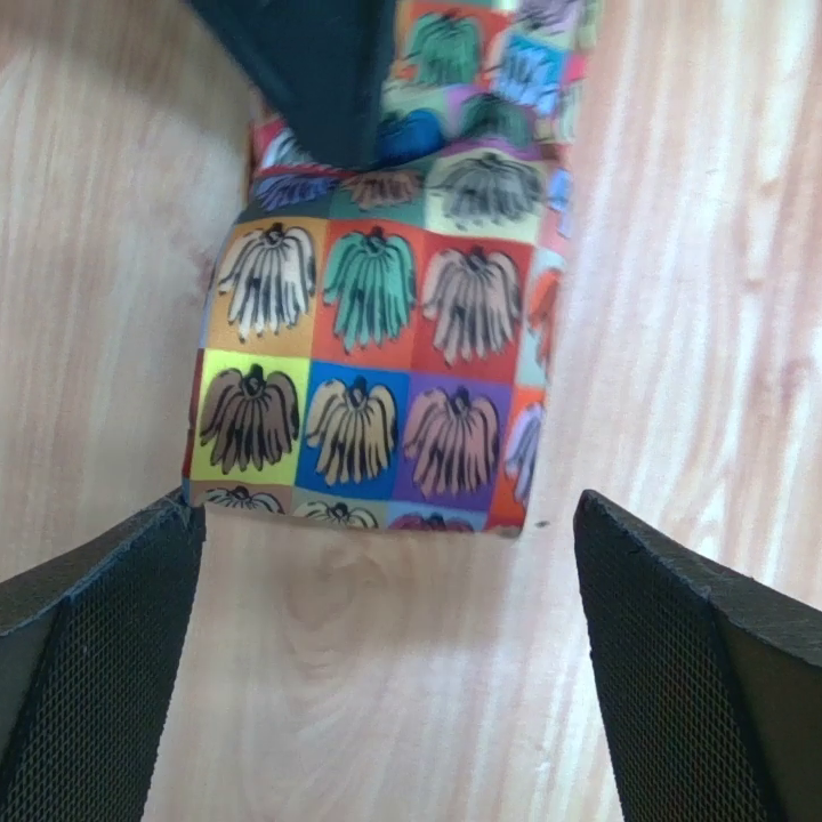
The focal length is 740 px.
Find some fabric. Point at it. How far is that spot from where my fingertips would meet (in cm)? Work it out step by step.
Where the fingertips would meet: pixel (387, 513), depth ≈ 14.9 cm
Fabric: pixel (378, 312), depth ≈ 13.2 cm
Ahead = object depth - fingertip depth = 13.2 - 14.9 = -1.7 cm
Right of the fingertips ≈ -0.2 cm
Down from the fingertips ≈ -3.8 cm
Distance = sqrt(ahead^2 + right^2 + down^2) = sqrt((-1.7)^2 + (-0.2)^2 + (-3.8)^2) = 4.2 cm
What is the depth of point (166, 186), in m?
0.166
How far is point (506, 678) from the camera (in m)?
0.184
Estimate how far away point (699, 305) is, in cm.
18.6
